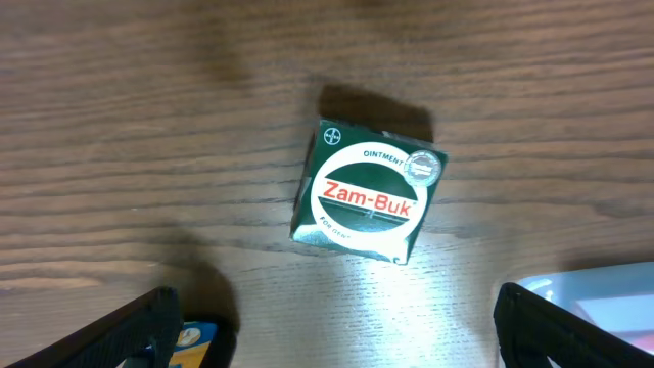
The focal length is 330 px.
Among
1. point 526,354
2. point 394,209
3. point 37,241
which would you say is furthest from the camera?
point 37,241

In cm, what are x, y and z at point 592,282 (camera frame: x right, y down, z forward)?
(16.3, 6.1, 20.3)

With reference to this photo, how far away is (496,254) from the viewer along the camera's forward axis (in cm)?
19.9

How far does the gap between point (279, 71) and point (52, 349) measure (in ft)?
0.45

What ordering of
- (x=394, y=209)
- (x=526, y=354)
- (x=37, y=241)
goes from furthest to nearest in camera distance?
(x=37, y=241) > (x=394, y=209) > (x=526, y=354)

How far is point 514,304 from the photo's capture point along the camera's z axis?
85mm

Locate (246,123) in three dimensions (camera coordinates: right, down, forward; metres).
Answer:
(-0.043, -0.032, 0.173)

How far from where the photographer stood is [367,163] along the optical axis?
15.2cm

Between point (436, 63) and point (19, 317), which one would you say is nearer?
point (436, 63)

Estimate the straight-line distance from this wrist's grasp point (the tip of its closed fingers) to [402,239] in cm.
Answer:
8.0

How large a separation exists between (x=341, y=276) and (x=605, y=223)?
158 mm

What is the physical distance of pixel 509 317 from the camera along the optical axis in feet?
0.28

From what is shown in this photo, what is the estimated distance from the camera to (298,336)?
0.22 metres

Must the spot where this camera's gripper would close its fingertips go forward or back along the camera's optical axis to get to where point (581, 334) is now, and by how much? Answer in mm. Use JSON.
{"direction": "back", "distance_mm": 32}

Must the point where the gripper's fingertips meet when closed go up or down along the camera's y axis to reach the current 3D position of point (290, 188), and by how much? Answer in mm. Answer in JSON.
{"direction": "up", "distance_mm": 32}

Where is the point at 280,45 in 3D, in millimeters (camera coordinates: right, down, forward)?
(-24, -68, 161)

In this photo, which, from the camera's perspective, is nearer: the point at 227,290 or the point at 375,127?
the point at 375,127

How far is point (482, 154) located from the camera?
178 millimetres

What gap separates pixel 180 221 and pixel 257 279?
5.8 cm

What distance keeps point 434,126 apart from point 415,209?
0.05 m

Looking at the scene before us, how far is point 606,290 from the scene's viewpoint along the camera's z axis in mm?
205

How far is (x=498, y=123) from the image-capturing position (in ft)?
0.57

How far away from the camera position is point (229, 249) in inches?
7.84

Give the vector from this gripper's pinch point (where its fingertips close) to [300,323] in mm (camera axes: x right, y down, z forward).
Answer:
(-18, 57, 122)

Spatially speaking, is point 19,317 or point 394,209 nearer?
point 394,209

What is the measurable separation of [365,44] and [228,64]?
68 millimetres
